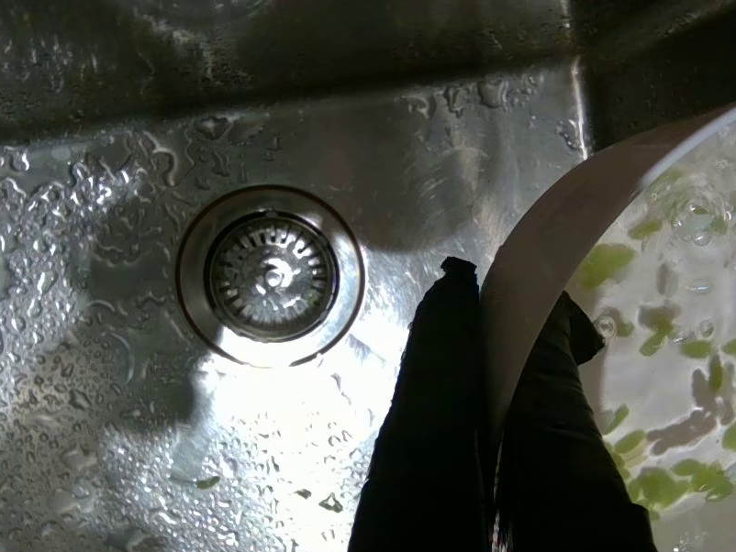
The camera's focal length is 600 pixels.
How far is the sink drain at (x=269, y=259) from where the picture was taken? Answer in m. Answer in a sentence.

From where the picture was taken, the sink drain at (x=269, y=259) is about 0.379 m away.

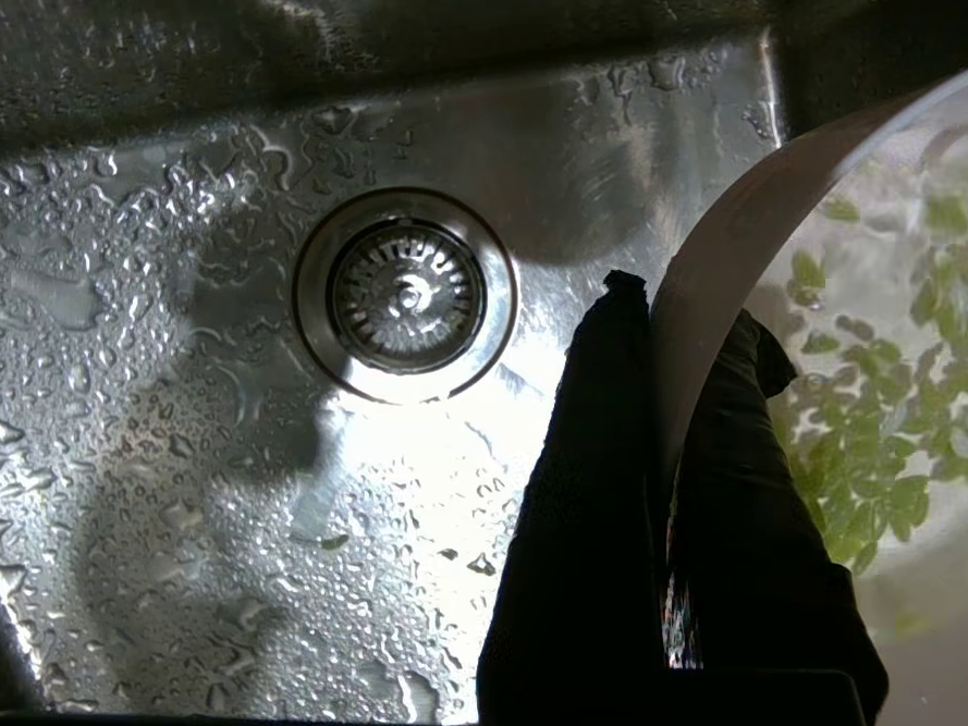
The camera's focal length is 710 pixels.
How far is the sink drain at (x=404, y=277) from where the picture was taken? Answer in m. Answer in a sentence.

From where the picture was taken, the sink drain at (x=404, y=277) is about 0.376 m away.

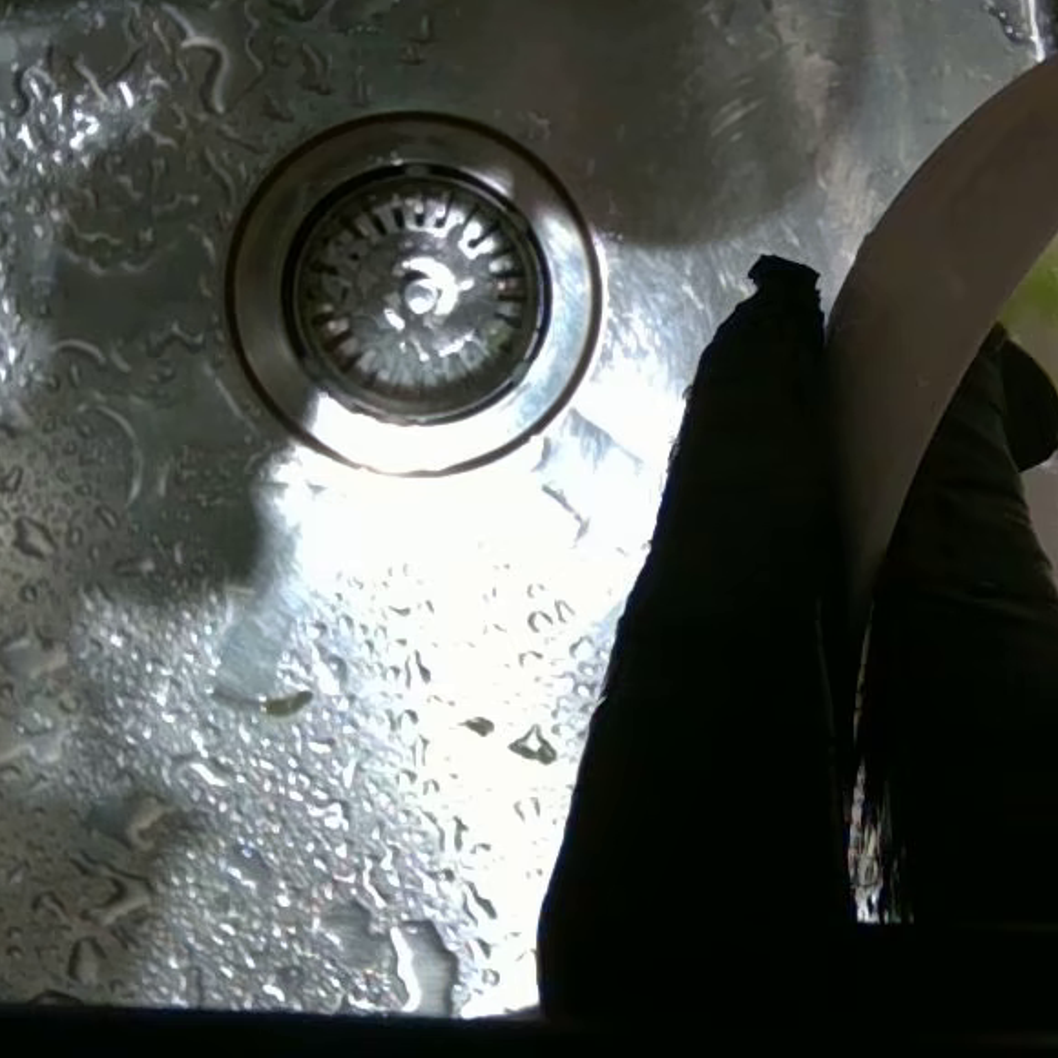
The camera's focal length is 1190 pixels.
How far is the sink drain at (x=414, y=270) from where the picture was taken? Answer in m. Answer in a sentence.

From where the picture was taken, the sink drain at (x=414, y=270) is about 0.379 m away.

